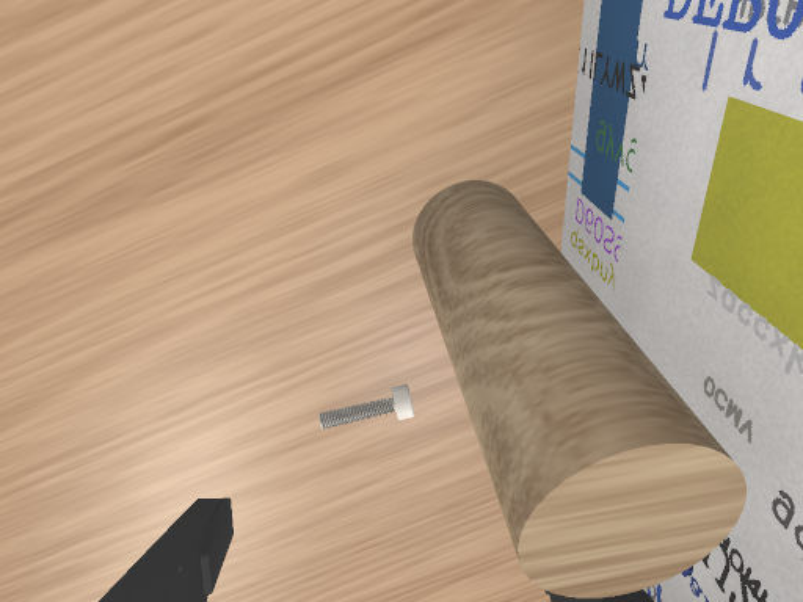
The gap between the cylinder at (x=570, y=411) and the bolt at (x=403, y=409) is 3 cm.
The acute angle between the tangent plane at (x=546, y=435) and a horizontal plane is 90 deg.
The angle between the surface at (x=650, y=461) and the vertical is 90 deg.
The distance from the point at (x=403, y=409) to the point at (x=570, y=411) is 9 cm.
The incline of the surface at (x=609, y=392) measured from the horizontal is 90 deg.
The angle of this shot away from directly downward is 32 deg.
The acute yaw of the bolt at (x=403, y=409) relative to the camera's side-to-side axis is 11 deg.
